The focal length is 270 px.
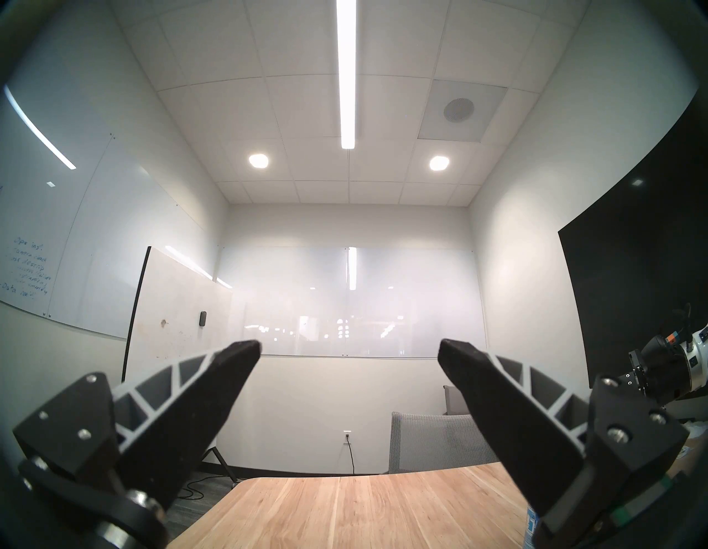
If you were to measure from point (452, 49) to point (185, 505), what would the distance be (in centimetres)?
379.6

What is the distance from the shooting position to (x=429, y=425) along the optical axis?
1154mm

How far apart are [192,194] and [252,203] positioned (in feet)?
3.04

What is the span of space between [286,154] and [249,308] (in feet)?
5.51

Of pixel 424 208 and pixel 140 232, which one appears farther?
pixel 424 208

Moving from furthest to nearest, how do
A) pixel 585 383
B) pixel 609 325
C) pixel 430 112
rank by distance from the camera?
pixel 430 112
pixel 585 383
pixel 609 325

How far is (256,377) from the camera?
2.69 meters

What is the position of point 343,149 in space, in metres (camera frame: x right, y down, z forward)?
(-0.081, -1.175, 2.506)

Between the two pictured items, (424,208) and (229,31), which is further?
(424,208)

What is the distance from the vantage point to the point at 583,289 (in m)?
1.36

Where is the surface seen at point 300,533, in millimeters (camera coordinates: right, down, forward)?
(-112, 571, 489)

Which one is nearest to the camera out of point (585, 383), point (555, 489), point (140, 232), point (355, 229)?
point (555, 489)

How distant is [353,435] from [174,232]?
2543 mm

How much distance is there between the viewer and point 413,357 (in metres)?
2.75

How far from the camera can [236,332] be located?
2.84 meters

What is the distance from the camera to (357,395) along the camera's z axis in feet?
8.64

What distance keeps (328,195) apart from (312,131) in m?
0.97

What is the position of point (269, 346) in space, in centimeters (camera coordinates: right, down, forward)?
(-87.2, 78.2, 279.5)

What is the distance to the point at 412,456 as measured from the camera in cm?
109.6

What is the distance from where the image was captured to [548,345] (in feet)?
6.01

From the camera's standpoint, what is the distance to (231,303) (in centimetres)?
295.2

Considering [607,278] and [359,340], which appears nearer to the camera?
[607,278]

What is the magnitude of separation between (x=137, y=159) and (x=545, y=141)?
10.068 ft
